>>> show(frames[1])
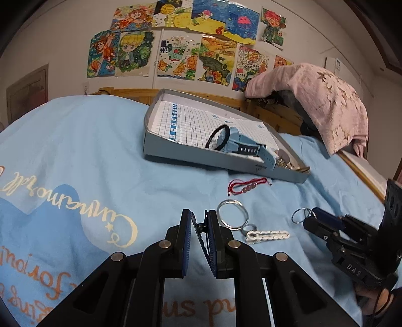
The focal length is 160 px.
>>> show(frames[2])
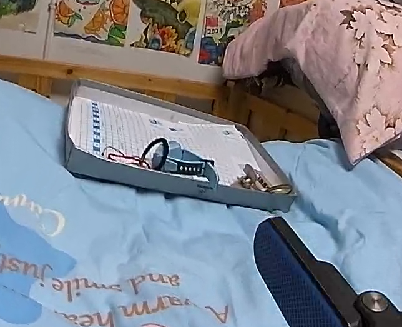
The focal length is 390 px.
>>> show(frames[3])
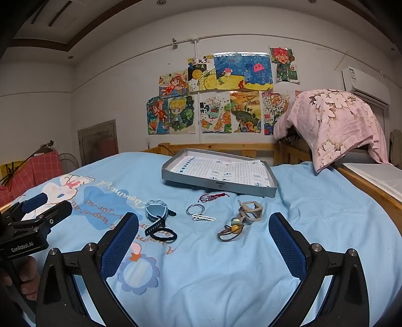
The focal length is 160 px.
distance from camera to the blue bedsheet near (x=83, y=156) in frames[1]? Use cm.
16.2
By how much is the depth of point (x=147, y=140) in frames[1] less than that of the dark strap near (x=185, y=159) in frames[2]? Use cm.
34.1
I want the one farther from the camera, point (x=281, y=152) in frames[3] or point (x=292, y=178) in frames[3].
point (x=281, y=152) in frames[3]
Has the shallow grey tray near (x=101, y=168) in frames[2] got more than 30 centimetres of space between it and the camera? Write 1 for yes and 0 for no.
1
